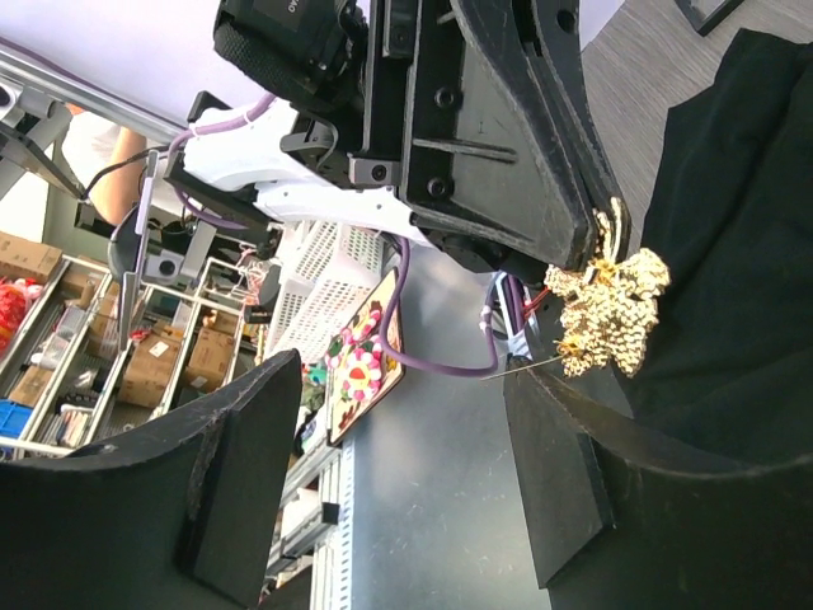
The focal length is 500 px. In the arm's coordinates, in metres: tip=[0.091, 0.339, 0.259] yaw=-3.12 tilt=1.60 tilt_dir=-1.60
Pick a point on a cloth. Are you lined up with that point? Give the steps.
Cloth: pixel (724, 381)
Where the gripper would land if lowered vertically: (796, 517)
Offset right in the picture ≈ -0.001 m
Offset up in the picture ≈ 0.081 m
Picture right, in the arm's axes = (cos(yaw), sin(yaw)) = (cos(-3.12), sin(-3.12)) = (-1.000, -0.022)
Picture up, in the arm's axes = (-sin(yaw), cos(yaw)) = (0.022, -1.000)
Move = offset right × picture right + offset up × picture up = -0.001 × (-1.000, -0.022) + 0.081 × (0.022, -1.000) = (0.003, -0.081) m
Target = tip + move = (0.091, 0.339) + (0.003, -0.081) = (0.094, 0.258) m
Distance to move = √(0.003² + (-0.081)²) = 0.081 m
Lined up (within 0.02 m)? 0.081 ≥ 0.02, so no
